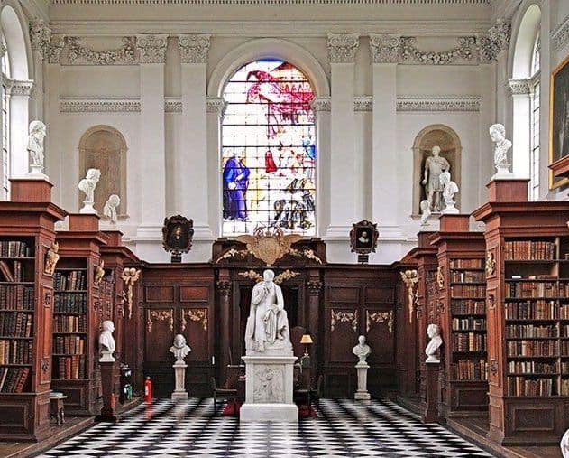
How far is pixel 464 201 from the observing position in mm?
25484

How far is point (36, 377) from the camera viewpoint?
14.1 m

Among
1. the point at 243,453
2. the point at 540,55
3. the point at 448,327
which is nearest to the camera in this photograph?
the point at 243,453

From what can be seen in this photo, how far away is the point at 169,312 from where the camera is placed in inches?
942

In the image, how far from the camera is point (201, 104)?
2553 cm

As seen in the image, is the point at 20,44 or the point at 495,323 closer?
the point at 495,323

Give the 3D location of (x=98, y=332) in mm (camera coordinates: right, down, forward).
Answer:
(-2830, 1580, 18188)

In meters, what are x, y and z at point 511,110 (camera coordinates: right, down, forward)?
(4.62, -2.40, 24.25)

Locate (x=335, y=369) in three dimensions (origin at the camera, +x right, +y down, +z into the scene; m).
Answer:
(1.03, 2.81, 23.81)

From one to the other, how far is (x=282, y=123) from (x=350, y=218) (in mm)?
2861

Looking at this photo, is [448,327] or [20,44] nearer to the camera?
[448,327]

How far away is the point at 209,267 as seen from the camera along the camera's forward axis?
24.1 m

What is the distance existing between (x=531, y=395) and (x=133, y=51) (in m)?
14.4

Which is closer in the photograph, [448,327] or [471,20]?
[448,327]

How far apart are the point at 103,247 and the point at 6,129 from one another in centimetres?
543

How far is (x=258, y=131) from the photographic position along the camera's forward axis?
26.5 m

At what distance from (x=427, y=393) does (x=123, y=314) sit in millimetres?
6765

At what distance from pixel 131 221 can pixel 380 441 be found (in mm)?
11562

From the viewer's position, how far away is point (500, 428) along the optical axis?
46.0ft

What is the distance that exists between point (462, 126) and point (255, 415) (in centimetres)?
1002

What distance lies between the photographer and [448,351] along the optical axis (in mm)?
17391

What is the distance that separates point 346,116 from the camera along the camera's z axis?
83.8 ft

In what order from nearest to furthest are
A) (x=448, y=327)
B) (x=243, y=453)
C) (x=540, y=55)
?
(x=243, y=453) → (x=448, y=327) → (x=540, y=55)
